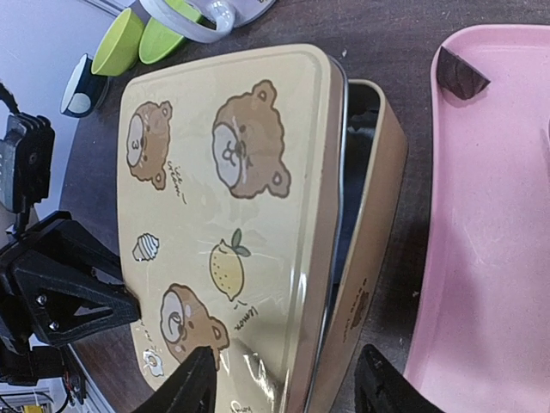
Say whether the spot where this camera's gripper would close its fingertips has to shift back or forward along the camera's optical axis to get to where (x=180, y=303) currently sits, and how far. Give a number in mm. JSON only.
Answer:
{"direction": "forward", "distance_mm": 29}

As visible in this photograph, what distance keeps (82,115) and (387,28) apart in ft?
1.550

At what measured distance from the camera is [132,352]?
0.844 feet

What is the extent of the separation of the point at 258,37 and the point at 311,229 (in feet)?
0.668

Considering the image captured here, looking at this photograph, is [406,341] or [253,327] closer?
[253,327]

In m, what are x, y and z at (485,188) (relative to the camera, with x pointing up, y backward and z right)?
(0.007, -0.113, 0.097)

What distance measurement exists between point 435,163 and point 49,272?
0.208m

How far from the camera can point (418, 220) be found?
0.436 ft

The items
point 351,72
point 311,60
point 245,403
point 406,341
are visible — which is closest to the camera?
point 311,60

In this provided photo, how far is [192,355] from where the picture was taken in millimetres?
82

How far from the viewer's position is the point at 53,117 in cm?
50.3

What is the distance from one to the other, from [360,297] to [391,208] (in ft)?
0.142

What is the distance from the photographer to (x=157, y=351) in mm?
140

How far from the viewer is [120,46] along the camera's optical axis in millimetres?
316

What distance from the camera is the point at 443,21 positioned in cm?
13.4

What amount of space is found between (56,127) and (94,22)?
0.283 meters

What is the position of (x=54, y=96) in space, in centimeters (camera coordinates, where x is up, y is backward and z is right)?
(24.5, -49.5, -51.1)

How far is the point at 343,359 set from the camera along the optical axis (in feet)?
0.402

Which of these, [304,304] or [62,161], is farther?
[62,161]

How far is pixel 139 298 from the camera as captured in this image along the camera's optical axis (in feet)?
0.464

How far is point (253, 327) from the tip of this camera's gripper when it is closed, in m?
0.016

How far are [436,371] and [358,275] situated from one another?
69 mm

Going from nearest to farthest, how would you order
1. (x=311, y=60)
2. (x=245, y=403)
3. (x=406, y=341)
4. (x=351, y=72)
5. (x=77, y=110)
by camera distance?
(x=311, y=60), (x=245, y=403), (x=406, y=341), (x=351, y=72), (x=77, y=110)

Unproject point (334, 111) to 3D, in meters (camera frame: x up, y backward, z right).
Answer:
(0.027, -0.082, 0.016)

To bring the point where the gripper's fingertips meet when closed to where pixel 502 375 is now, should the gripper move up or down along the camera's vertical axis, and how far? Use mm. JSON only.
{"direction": "down", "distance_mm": 25}

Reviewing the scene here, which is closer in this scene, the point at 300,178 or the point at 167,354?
the point at 300,178

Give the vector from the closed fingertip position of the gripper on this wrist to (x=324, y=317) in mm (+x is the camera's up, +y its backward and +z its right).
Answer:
(16, -2, 14)
